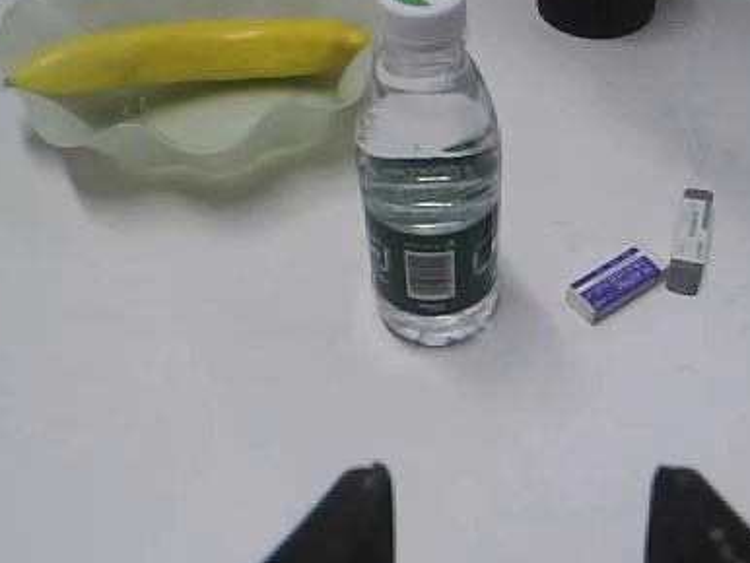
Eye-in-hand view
Measured horizontally, which is nearer the left border of the photo: the bottle at <426, 129> or the eraser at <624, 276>?
[1] the bottle
[2] the eraser
1
If I put my fingers on the right side of the eraser, from the camera's view, are they between the eraser and the bottle at <426, 129>?
[1] no
[2] yes
1
Which of the bottle at <426, 129> or the eraser sits with a smaller gap to the image's lower border?
[1] the eraser
[2] the bottle
1
